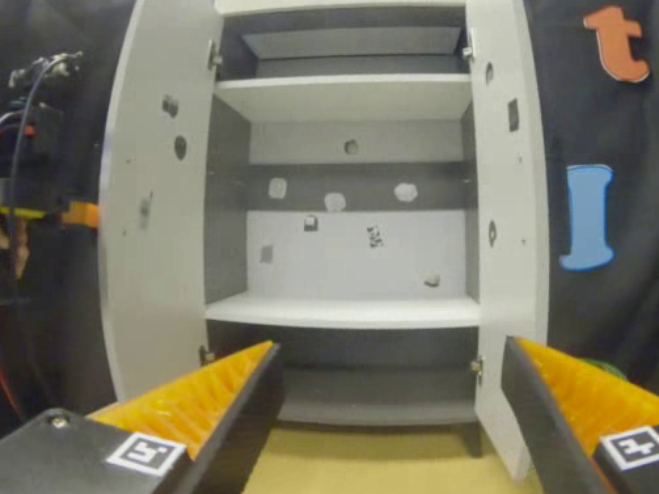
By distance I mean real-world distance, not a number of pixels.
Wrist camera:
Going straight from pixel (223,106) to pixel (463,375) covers 87.9 cm.
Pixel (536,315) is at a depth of 40.1 cm.
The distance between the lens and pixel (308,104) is 83.6 cm.
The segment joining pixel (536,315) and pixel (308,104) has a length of 66.3 cm.
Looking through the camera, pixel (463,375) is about 93.2 cm away.
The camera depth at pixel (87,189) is 114.5 cm.
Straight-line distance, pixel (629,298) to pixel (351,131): 92.7 cm.
